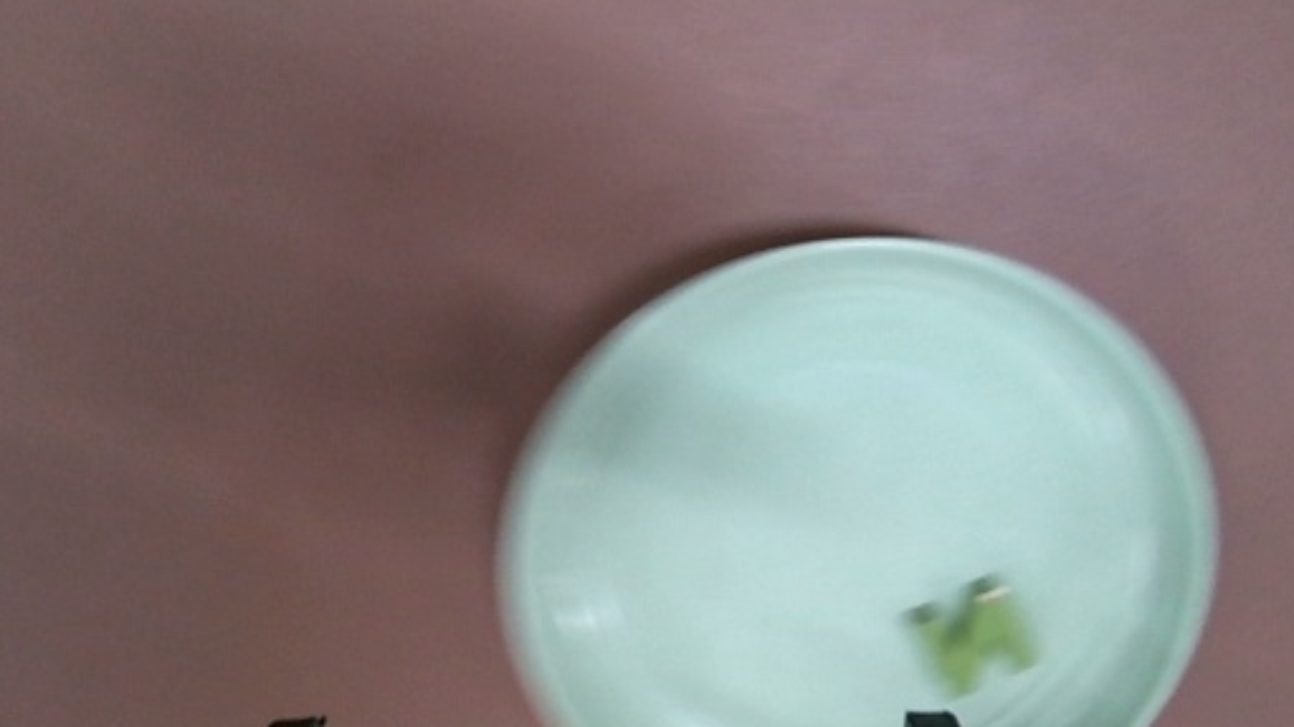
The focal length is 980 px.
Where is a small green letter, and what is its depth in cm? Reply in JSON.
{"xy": [973, 629], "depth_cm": 29.8}
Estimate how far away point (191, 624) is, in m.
0.31
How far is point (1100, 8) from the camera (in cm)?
25.8
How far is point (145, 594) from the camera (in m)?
0.31
